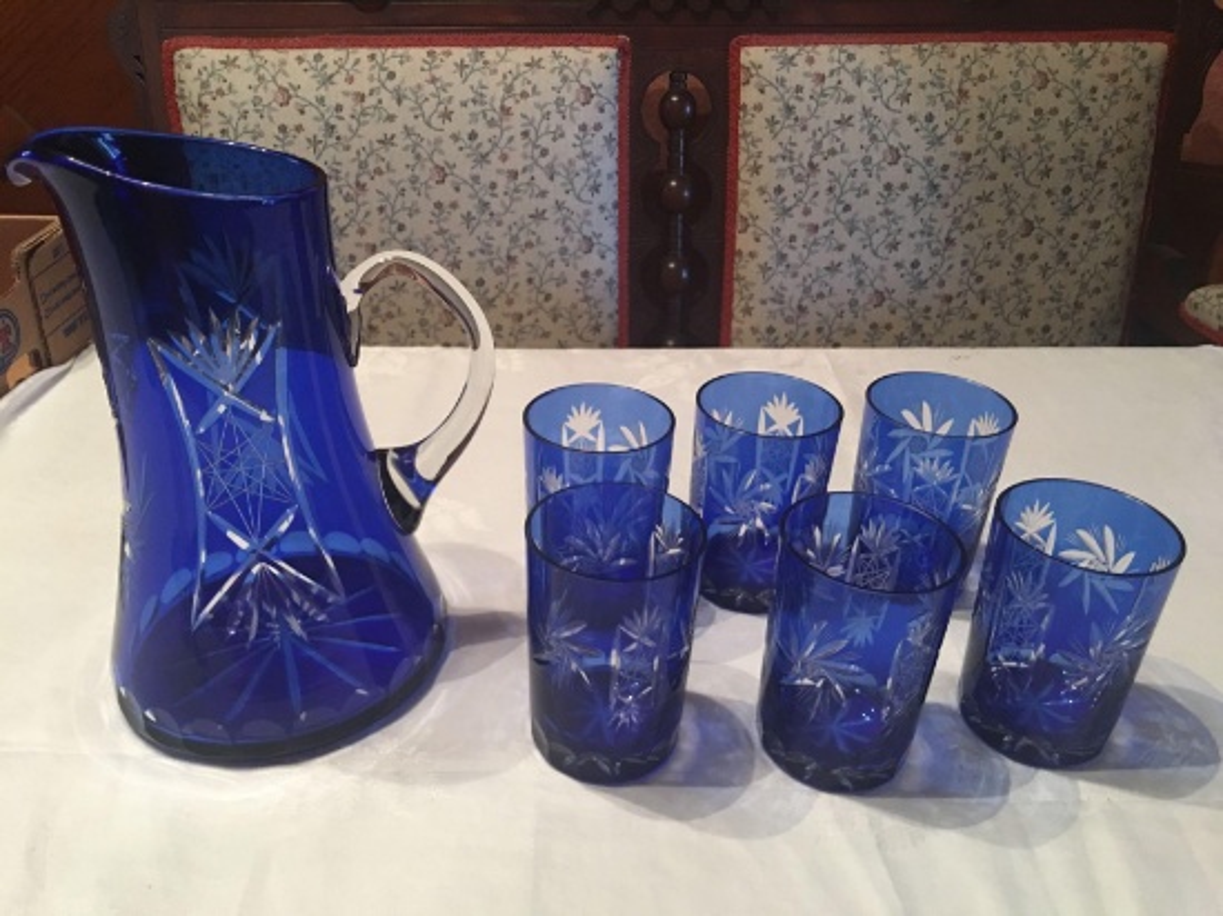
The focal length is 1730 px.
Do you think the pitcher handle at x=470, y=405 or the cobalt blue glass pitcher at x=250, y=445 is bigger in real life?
That's the cobalt blue glass pitcher.

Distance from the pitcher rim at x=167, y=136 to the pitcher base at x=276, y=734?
About 23.4 cm, straight-line.

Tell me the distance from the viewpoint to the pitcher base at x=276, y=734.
66.3 cm or so.

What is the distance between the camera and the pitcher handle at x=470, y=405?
Depth: 70.0 cm.

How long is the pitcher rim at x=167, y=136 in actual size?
It's about 11.3 cm long.

